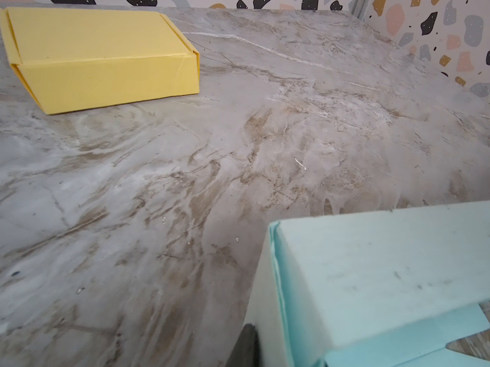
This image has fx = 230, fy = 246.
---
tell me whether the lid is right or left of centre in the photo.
left
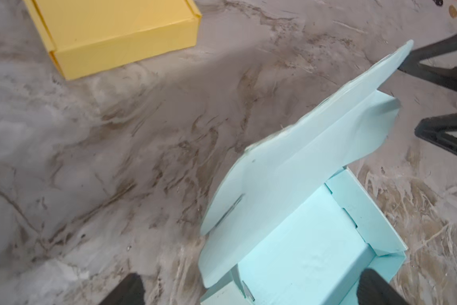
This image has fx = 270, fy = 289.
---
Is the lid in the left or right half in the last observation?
right
